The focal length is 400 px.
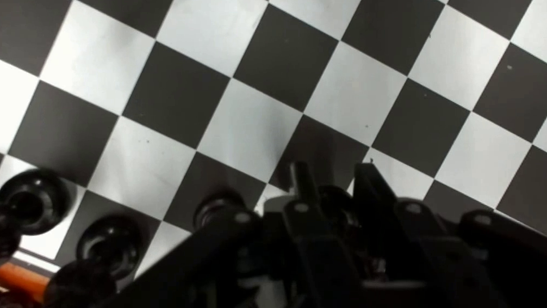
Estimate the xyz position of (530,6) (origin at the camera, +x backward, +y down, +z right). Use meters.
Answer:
(-0.204, -0.075, 0.130)

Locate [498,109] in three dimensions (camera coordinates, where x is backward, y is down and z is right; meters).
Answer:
(-0.212, -0.024, 0.118)

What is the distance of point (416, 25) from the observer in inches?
7.82

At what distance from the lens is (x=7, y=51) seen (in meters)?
0.18

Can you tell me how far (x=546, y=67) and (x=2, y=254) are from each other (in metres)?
0.26

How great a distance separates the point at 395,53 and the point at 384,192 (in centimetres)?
8.9

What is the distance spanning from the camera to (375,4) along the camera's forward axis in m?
0.19

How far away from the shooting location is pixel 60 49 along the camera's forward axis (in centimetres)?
17.9

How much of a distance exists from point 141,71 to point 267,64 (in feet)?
0.20

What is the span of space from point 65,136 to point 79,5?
0.06m

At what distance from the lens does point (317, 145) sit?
203mm

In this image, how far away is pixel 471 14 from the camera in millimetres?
201

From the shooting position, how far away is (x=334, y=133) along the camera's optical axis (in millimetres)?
203

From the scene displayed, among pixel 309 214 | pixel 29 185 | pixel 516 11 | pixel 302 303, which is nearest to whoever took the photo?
pixel 302 303

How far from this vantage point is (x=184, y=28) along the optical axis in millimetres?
185

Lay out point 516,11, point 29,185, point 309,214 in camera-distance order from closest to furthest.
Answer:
point 309,214
point 29,185
point 516,11

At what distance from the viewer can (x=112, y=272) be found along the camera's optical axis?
18.4 centimetres

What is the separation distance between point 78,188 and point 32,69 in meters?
0.06

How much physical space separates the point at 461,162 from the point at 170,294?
0.18 m

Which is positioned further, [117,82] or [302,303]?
[117,82]

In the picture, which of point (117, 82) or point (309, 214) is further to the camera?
point (117, 82)

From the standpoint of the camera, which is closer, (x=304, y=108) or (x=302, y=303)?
(x=302, y=303)

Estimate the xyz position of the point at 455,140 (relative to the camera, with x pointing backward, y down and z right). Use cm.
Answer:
(-21.2, -0.7, 9.6)
